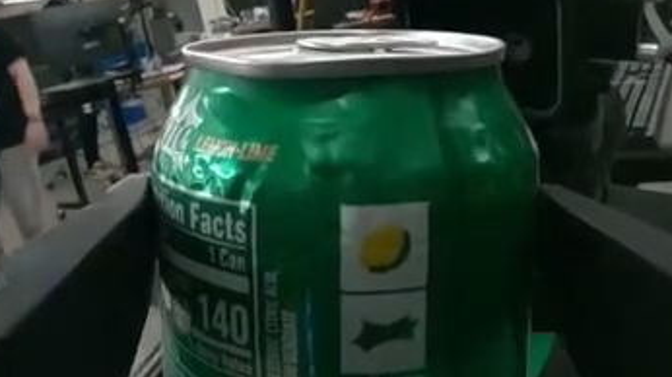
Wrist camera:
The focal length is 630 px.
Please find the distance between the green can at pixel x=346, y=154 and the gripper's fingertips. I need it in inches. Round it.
Something like 1 in.
